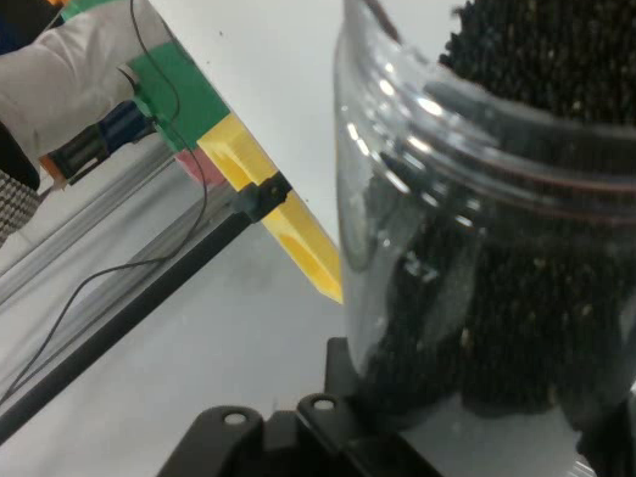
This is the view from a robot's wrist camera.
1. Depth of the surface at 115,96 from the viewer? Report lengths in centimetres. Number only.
203.0
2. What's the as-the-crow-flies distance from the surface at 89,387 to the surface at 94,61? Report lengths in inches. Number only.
30.7
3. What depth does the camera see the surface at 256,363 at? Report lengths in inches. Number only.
55.9
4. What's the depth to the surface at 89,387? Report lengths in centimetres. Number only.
180.1
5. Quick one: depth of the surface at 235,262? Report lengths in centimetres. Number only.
179.2
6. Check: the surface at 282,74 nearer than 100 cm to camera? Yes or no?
Yes.
